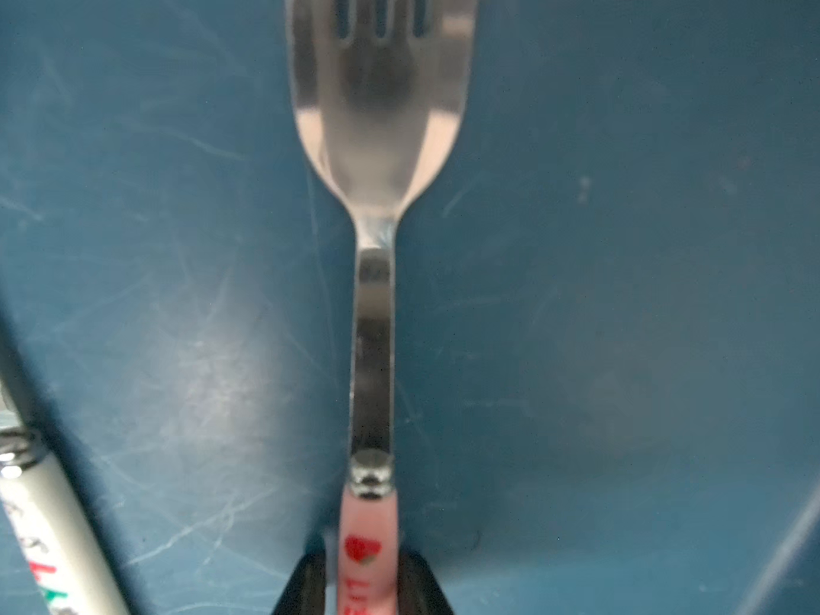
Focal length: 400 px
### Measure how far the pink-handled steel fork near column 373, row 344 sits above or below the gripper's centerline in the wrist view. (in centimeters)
Up 5.8 centimetres

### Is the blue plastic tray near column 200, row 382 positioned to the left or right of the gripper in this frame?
Left

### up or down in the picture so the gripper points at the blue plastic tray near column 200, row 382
Up

